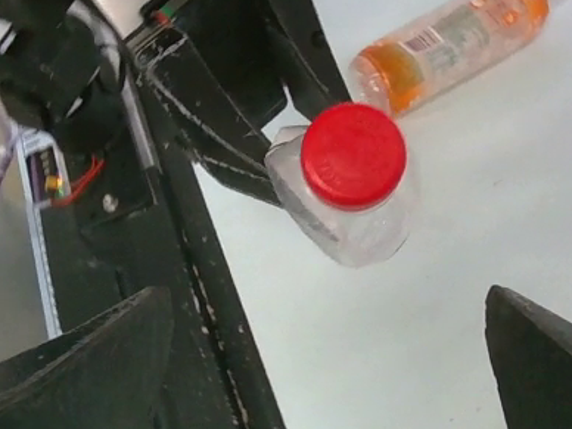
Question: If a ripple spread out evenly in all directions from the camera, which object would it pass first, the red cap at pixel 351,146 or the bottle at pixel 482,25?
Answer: the red cap

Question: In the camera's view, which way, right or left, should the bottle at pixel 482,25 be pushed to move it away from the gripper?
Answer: right

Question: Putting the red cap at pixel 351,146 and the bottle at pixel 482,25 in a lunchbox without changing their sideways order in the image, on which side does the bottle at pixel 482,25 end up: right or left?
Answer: right

